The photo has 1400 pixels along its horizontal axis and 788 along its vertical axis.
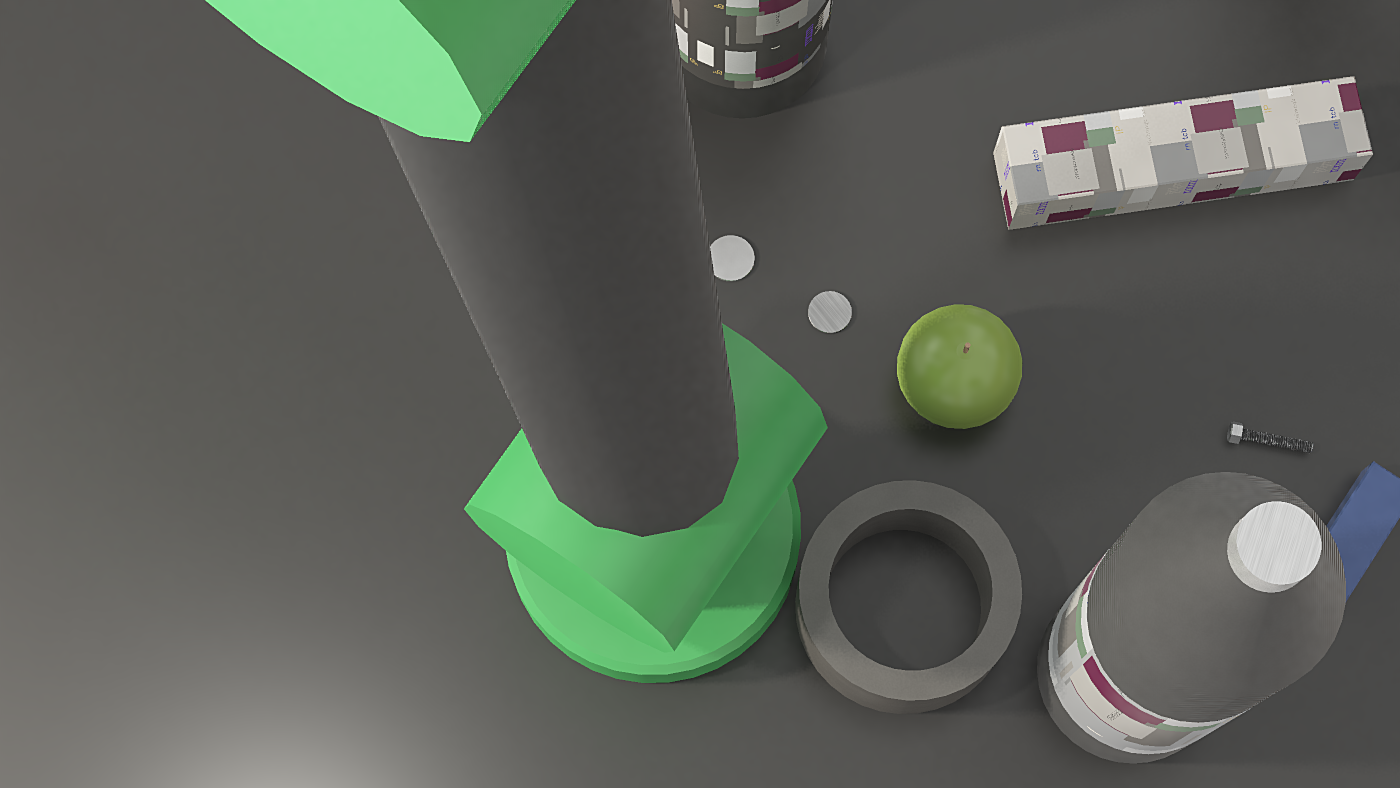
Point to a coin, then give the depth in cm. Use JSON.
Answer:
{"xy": [732, 258], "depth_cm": 120.2}

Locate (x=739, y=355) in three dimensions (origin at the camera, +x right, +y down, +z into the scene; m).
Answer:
(0.016, -0.016, 0.977)

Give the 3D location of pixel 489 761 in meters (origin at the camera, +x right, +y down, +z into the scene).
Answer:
(-0.100, 0.174, 1.140)

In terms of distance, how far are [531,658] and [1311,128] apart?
46.1cm

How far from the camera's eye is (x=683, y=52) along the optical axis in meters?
1.17

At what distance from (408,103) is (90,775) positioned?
0.72 meters

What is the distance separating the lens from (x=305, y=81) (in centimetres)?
122.9

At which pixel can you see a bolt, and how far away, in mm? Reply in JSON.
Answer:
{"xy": [1266, 438], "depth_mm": 1173}

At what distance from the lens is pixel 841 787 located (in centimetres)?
113.6

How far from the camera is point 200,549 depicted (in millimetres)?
1166

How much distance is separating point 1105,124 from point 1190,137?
0.138 feet

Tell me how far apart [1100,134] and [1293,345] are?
0.469 ft

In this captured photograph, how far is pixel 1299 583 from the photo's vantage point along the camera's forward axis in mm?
873

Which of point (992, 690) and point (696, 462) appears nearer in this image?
point (696, 462)

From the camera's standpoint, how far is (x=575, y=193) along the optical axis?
2.037 feet

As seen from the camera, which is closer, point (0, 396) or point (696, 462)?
point (696, 462)

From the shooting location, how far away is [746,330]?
1.19 metres

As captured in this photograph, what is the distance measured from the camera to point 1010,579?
1113mm

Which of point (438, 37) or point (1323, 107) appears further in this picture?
point (1323, 107)
